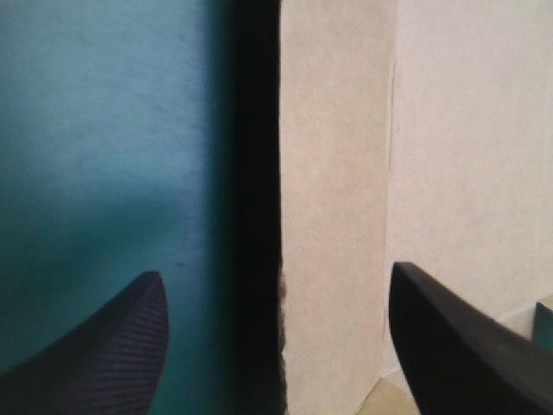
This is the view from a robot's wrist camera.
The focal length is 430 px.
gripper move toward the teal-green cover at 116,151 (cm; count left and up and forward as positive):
[6.1, 2.6, 5.7]
